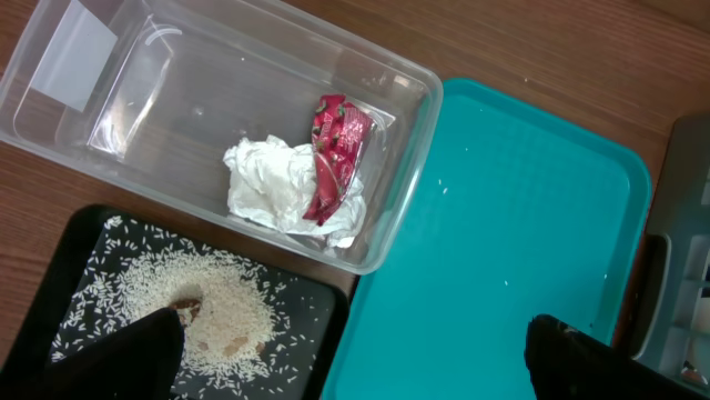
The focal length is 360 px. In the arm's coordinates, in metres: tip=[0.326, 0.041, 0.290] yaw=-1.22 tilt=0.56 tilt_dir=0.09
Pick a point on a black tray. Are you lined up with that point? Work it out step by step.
Black tray: pixel (84, 237)
Going straight down, the gripper lands at: (313, 259)
Gap right in the picture: about -0.222 m
Gap up in the picture: about 0.015 m
Picture right, in the arm's axes = (cos(yaw), sin(yaw)) = (cos(-1.22), sin(-1.22)) = (0.344, -0.939)
Picture up, in the arm's axes = (-sin(yaw), cos(yaw)) = (0.939, 0.344)
Move = gap right * picture right + gap up * picture up = -0.222 * (0.344, -0.939) + 0.015 * (0.939, 0.344) = (-0.062, 0.214) m
New position = tip + move = (0.326, 0.041) + (-0.062, 0.214) = (0.264, 0.255) m
Length of the move = sqrt((-0.062)^2 + 0.214^2) = 0.223 m
Lined up (within 0.02 m)? 0.223 >= 0.02, so no
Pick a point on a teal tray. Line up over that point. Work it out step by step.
Teal tray: pixel (516, 242)
Going straight down, the gripper lands at: (313, 259)
Gap right in the picture: about 0.237 m
Gap up in the picture: about 0.013 m
Picture right, in the arm's axes = (cos(yaw), sin(yaw)) = (cos(-1.22), sin(-1.22)) = (0.344, -0.939)
Picture up, in the arm's axes = (-sin(yaw), cos(yaw)) = (0.939, 0.344)
Move = gap right * picture right + gap up * picture up = 0.237 * (0.344, -0.939) + 0.013 * (0.939, 0.344) = (0.094, -0.218) m
New position = tip + move = (0.326, 0.041) + (0.094, -0.218) = (0.420, -0.177) m
Length of the move = sqrt(0.094^2 + (-0.218)^2) = 0.237 m
Lined up before moving (within 0.02 m)? 0.237 >= 0.02, so no
